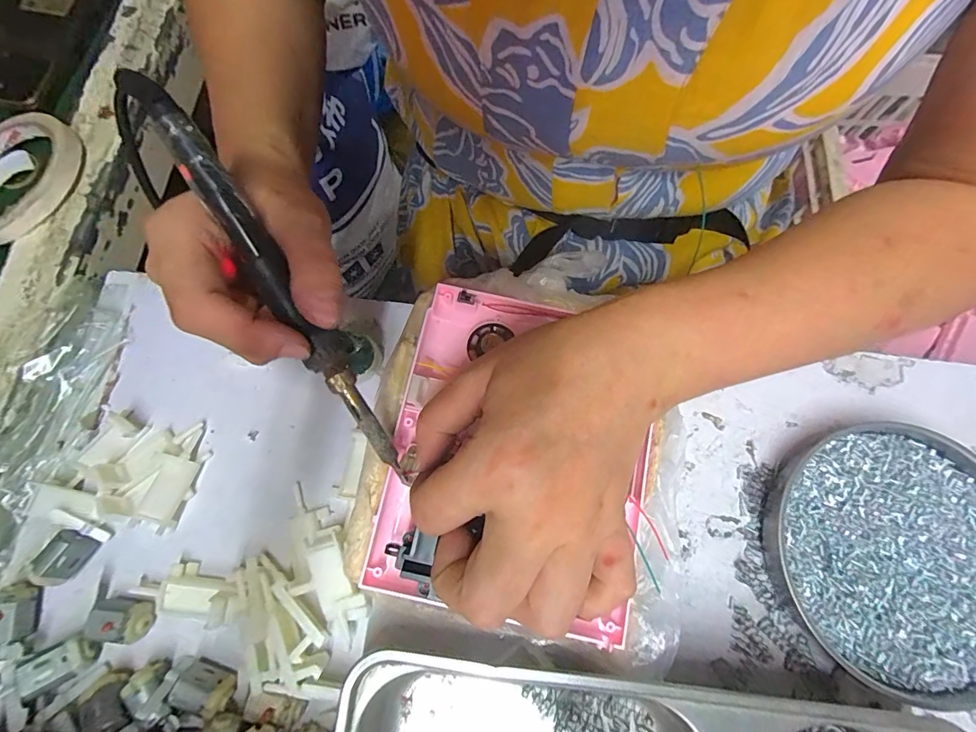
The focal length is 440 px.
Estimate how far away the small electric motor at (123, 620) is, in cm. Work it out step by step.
Edge pixels: (87, 617), (154, 622)
Real span across the line of sight: about 3.6 cm
Span in the image = sqrt((154 - 87)^2 + (622 - 617)^2) = 67 px
Depth = focal length * real span / span in the image = 440 * 3.6 / 67 = 23.6 cm
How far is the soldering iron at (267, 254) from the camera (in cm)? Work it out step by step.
Edge pixels: (113, 98), (407, 478)
Real span across the line of sight: about 20.9 cm
Span in the image = sqrt((407 - 113)^2 + (478 - 98)^2) = 480 px
Depth = focal length * real span / span in the image = 440 * 20.9 / 480 = 19.2 cm
